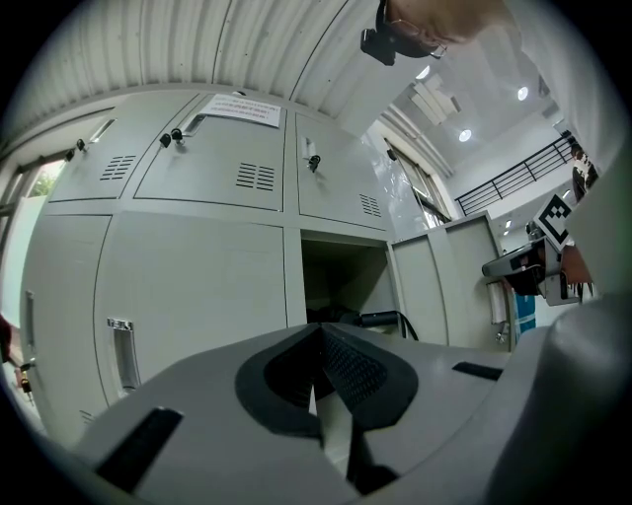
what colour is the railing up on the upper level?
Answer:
black
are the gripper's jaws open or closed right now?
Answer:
closed, or nearly so
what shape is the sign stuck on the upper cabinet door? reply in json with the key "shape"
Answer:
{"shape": "rectangle"}
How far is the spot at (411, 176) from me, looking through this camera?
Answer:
322.6 centimetres.
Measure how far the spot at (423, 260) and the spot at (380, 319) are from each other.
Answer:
17.2 centimetres.
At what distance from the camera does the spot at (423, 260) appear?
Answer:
30.9 centimetres.
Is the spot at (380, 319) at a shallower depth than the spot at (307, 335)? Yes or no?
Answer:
No.
